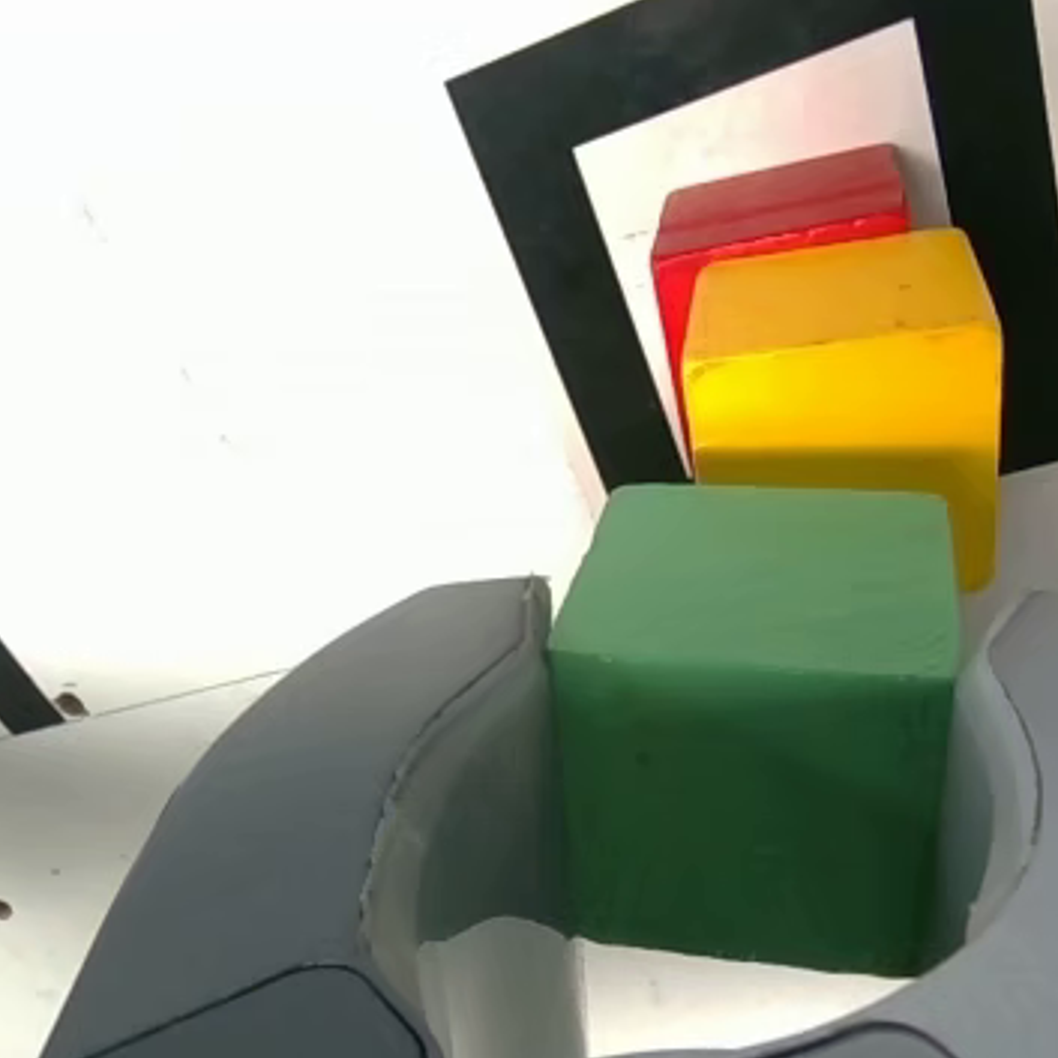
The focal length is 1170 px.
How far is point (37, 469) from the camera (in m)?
0.274
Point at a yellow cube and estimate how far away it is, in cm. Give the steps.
Pixel: (840, 361)
Edge pixels: (687, 409), (999, 409)
Size in pixels = 999 − 687 = 312 px
Actual size ≈ 3.9 cm
Distance = focal length × actual size / size in pixels = 1170 × 3.9 / 312 = 14.6 cm
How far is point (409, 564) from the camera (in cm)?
27.5
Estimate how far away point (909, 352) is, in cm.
14.5
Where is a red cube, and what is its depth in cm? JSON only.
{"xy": [840, 196], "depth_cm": 18.8}
